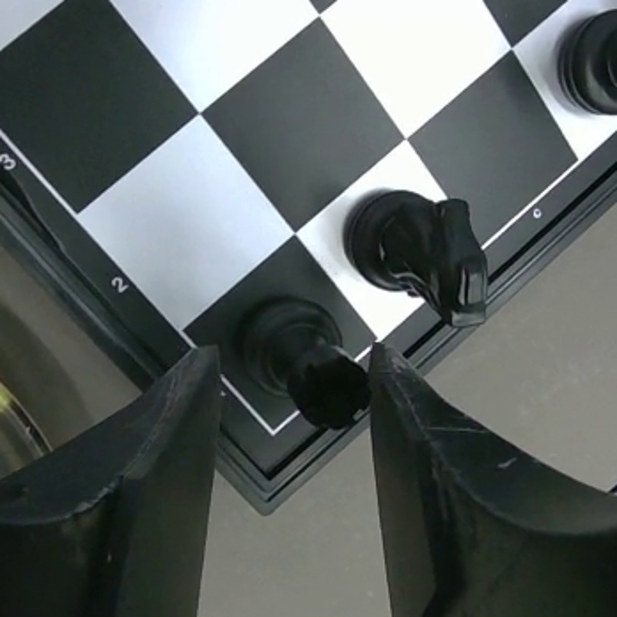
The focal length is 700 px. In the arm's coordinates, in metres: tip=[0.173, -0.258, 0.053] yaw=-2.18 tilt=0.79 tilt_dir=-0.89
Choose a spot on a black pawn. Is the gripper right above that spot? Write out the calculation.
Black pawn: pixel (316, 362)
Spot straight below the gripper: (291, 364)
Gap right in the image: about 0.001 m
Gap up in the image: about 0.004 m
Image right, in the arm's axes = (cos(yaw), sin(yaw)) = (cos(-2.18), sin(-2.18)) = (-0.572, -0.820)
Image up, in the arm's axes = (-sin(yaw), cos(yaw)) = (0.820, -0.572)
Move = gap right * image right + gap up * image up = 0.001 * (-0.572, -0.820) + 0.004 * (0.820, -0.572) = (0.003, -0.003) m
Target = tip + move = (0.173, -0.258) + (0.003, -0.003) = (0.176, -0.261) m
Distance to move = sqrt(0.003^2 + (-0.003)^2) = 0.004 m
Lined up (within 0.02 m)? 0.004 < 0.02, so yes
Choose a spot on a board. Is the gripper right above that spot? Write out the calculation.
Board: pixel (201, 48)
Spot straight below the gripper: (291, 364)
Gap right in the image: about -0.016 m
Gap up in the image: about 0.068 m
Image right, in the arm's axes = (cos(yaw), sin(yaw)) = (cos(-2.18), sin(-2.18)) = (-0.572, -0.820)
Image up, in the arm's axes = (-sin(yaw), cos(yaw)) = (0.820, -0.572)
Move = gap right * image right + gap up * image up = -0.016 * (-0.572, -0.820) + 0.068 * (0.820, -0.572) = (0.065, -0.026) m
Target = tip + move = (0.173, -0.258) + (0.065, -0.026) = (0.238, -0.284) m
Distance to move = sqrt(0.065^2 + (-0.026)^2) = 0.070 m
Lined up (within 0.02 m)? 0.070 >= 0.02, so no
